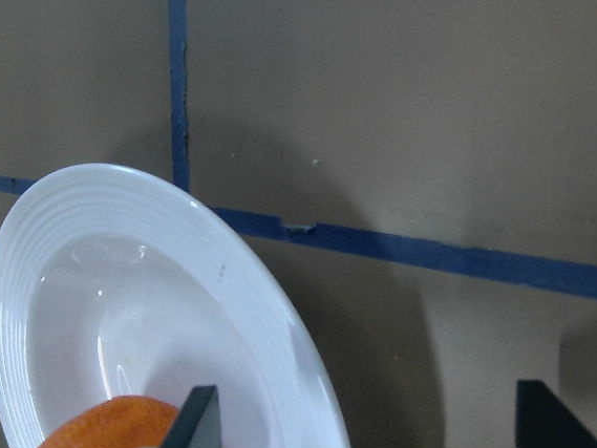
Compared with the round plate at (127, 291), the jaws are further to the right in the image.
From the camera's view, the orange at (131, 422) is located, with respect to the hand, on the left.
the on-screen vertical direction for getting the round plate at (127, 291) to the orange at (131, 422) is down
